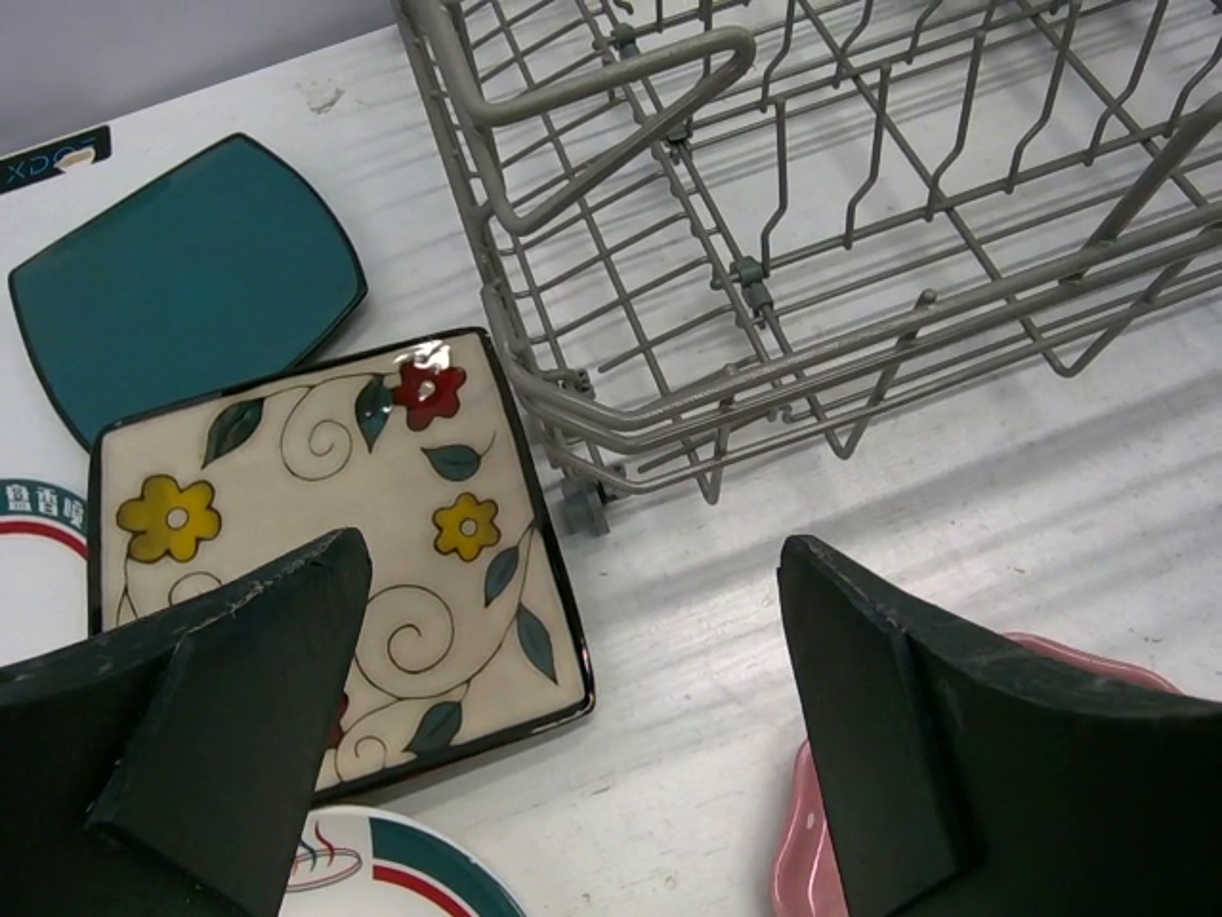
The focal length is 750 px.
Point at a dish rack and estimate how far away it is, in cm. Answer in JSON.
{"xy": [884, 266], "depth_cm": 40.0}
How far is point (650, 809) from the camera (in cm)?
31.3
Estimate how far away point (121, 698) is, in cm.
7.4
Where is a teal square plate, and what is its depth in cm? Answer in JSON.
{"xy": [214, 277], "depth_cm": 43.0}
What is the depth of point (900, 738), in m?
0.089
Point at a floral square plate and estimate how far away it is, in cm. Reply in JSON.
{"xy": [396, 440], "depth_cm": 38.0}
